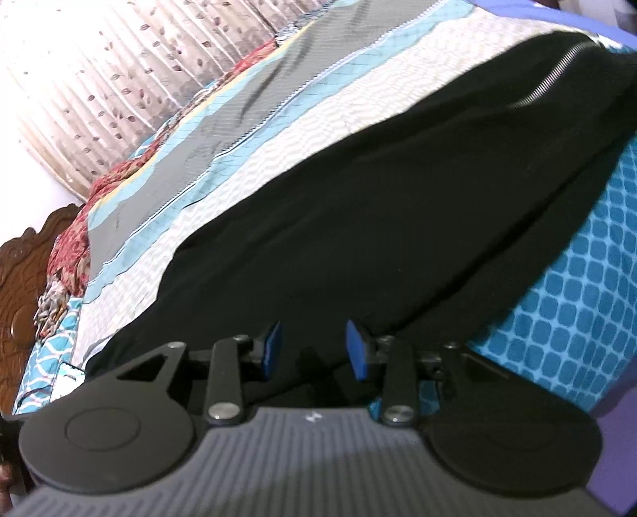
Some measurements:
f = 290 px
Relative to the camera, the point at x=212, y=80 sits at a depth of 113.6 cm.
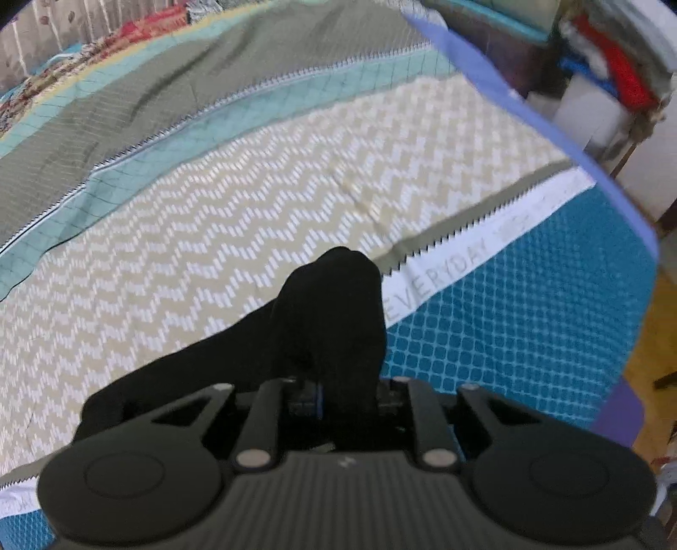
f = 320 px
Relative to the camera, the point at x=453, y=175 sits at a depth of 34.2 cm.
